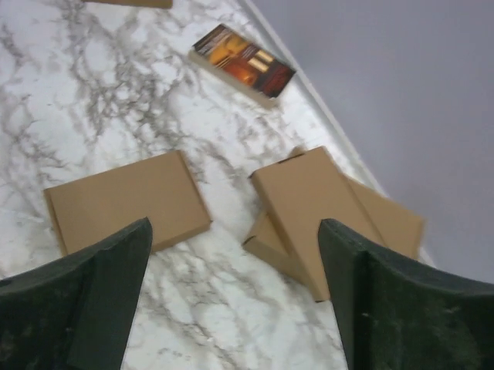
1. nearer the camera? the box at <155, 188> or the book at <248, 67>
the box
